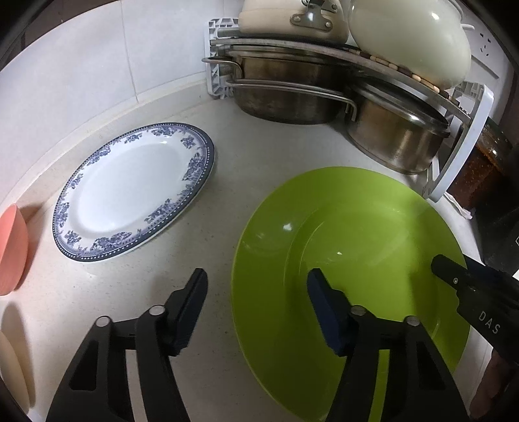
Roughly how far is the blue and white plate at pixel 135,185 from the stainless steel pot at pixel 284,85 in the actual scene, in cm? about 19.7 centimetres
